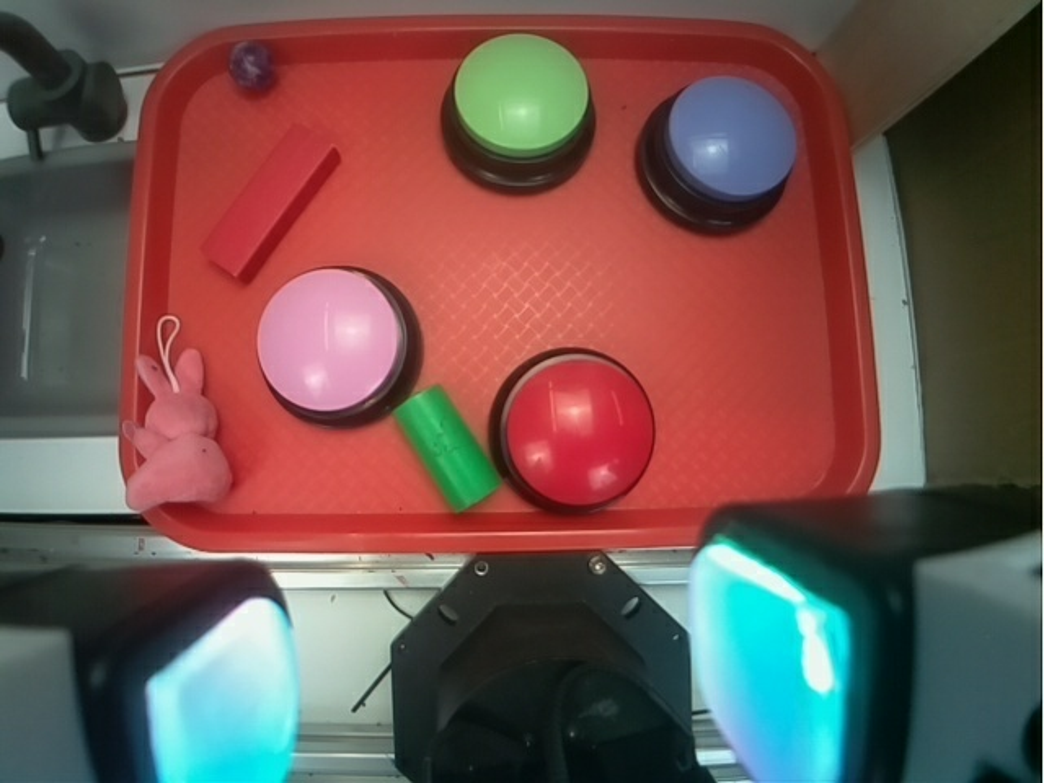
0.12 m: is the red button at pixel (575, 426) wider than that? no
Let's figure out how wide the small red rectangular block is. (Unit: m) About 0.033 m, judging by the image.
What's the camera's distance to the pink plush rabbit (m)? 0.262 m, roughly.
From this photo, how wide is the green cylinder (m)? Something like 0.029 m.
What is the distance between the camera and the purple ball (m)? Roughly 0.290 m.
